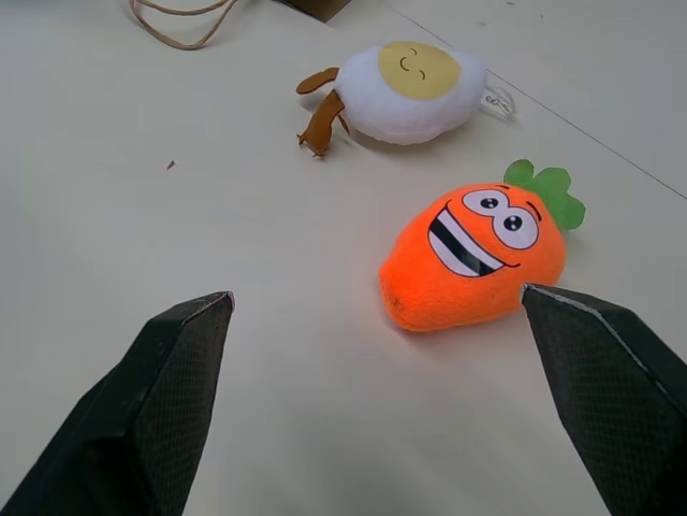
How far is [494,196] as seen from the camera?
198mm

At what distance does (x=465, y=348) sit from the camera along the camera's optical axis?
20.0cm

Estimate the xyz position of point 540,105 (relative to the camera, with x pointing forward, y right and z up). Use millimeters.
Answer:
(293, 141, 106)

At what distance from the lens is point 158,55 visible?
11.29 inches

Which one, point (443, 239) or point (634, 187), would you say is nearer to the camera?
point (443, 239)

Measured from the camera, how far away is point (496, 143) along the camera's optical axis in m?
0.272

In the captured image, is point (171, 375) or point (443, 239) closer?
point (171, 375)

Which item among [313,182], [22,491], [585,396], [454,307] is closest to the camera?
[22,491]

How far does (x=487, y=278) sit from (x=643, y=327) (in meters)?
0.113

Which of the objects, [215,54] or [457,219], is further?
[215,54]

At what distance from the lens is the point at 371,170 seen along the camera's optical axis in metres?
0.258

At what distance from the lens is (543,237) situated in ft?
0.629

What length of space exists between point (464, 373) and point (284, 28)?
0.888ft

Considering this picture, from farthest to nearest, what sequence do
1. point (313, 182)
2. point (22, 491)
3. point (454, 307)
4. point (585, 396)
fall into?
point (313, 182) → point (454, 307) → point (585, 396) → point (22, 491)

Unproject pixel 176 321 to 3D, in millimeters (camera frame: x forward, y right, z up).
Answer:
(74, -28, -11)

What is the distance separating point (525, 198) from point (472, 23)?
208 millimetres

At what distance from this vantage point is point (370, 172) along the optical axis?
257 mm

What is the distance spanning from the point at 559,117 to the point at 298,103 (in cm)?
17.9

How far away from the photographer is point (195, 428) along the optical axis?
3.05 inches

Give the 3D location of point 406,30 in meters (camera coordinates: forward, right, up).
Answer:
(0.323, 0.053, 0.175)

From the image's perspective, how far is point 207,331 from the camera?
0.281 ft

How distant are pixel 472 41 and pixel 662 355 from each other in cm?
31.8

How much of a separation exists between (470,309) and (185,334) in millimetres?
139
